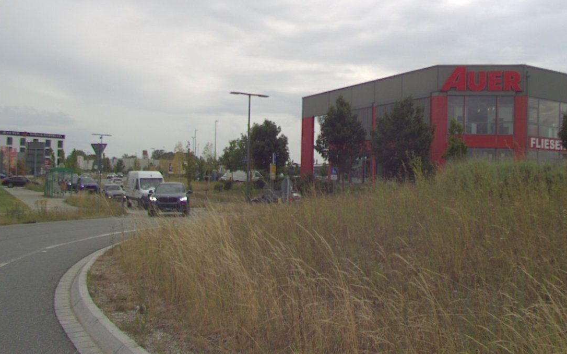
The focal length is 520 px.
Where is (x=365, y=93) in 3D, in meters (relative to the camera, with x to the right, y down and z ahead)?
(8.75, -8.65, 55.08)

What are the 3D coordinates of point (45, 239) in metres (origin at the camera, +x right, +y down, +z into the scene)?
(-6.16, 1.56, 13.67)

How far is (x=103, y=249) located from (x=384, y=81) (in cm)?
4454

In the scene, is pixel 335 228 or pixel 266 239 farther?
pixel 266 239

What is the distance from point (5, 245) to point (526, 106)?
142 feet

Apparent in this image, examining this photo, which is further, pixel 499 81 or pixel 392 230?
pixel 499 81

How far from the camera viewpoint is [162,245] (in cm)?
1048

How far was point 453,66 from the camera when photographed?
45563mm

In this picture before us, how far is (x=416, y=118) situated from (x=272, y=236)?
4165cm

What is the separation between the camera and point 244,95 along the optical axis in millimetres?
31526

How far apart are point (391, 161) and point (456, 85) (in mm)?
11317

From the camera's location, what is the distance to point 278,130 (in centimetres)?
5826

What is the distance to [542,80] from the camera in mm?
45880

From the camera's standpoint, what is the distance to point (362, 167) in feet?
180

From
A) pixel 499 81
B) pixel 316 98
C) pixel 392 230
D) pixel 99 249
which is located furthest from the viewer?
pixel 316 98

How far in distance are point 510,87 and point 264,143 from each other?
25389mm

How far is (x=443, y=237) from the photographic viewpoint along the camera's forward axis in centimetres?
655

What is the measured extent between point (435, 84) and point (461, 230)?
4183 centimetres

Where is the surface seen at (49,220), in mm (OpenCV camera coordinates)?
(-9208, 1644, 20859)

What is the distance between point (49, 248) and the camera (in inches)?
455

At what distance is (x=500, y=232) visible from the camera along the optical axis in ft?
22.3

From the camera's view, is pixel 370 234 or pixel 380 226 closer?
pixel 370 234

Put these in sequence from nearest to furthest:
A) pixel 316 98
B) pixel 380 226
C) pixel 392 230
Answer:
pixel 392 230 < pixel 380 226 < pixel 316 98
